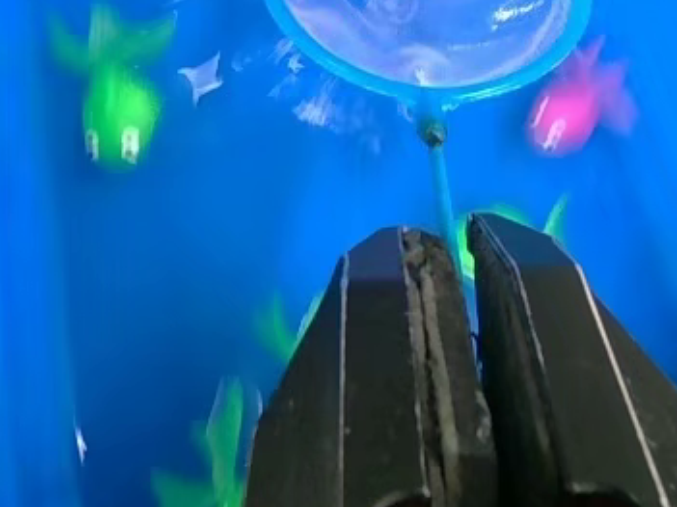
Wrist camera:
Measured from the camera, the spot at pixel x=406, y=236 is 0.09 m away.
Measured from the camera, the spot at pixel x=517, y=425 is 0.06 m away.
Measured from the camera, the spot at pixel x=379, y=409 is 0.06 m away.
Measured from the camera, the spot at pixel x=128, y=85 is 0.19 m away.
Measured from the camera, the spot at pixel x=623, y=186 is 0.22 m away.
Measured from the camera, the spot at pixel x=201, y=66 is 0.20 m away.
